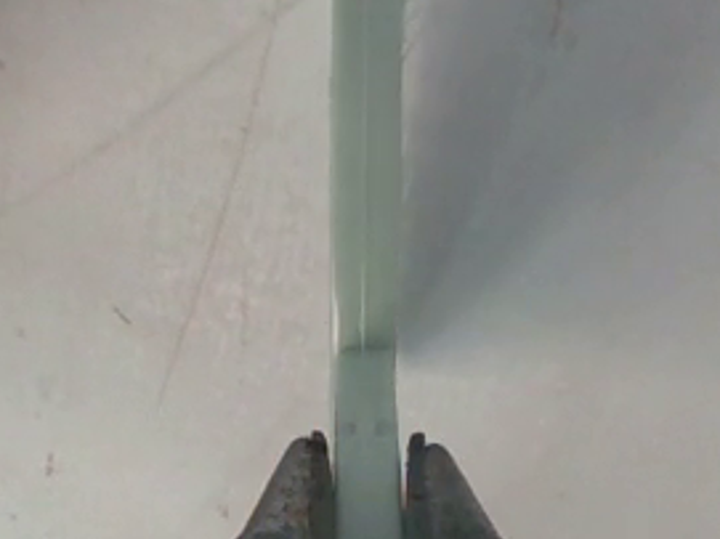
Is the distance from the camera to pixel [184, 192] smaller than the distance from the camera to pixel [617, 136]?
nope
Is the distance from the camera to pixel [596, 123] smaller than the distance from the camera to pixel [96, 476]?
yep
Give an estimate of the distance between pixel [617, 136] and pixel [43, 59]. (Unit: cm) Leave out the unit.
15.5
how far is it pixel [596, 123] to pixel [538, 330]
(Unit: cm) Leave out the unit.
5.3
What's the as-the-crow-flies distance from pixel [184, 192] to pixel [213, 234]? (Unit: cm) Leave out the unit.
1.4
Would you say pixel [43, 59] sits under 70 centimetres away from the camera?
yep
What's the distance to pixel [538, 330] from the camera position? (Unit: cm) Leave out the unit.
28.2
